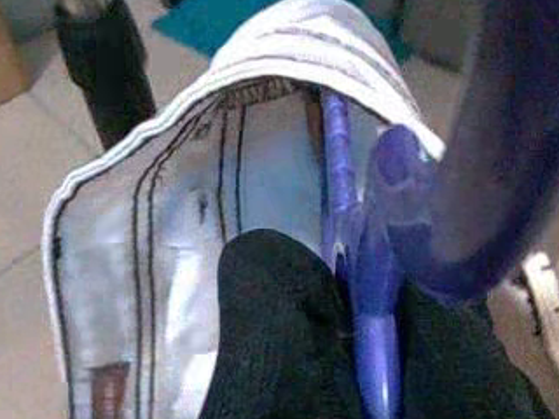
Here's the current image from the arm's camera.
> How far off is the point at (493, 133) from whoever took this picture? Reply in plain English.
6.6 cm, roughly.
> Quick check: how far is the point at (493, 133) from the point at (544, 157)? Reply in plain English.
Looks like 0.5 cm.
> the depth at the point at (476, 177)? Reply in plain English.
Its depth is about 6.8 cm.
